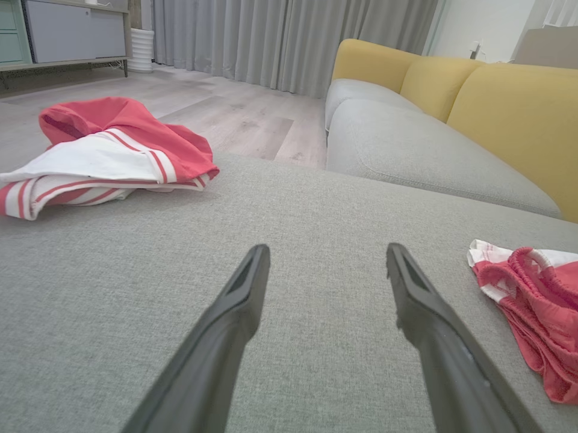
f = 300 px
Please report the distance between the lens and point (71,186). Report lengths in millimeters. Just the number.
272
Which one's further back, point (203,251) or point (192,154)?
point (192,154)
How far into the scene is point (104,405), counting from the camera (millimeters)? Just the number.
157
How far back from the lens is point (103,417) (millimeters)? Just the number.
153
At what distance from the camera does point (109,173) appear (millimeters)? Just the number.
288
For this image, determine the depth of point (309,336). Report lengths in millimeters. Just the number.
197
